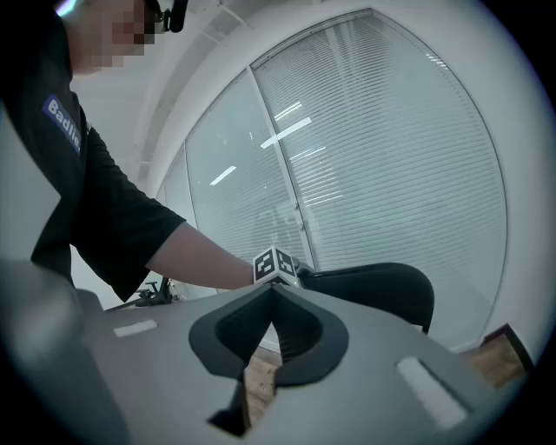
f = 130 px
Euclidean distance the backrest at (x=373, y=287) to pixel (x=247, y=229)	77.6 centimeters
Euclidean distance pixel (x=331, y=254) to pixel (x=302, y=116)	74.3 centimeters
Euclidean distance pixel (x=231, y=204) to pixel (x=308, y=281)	79.2 centimeters
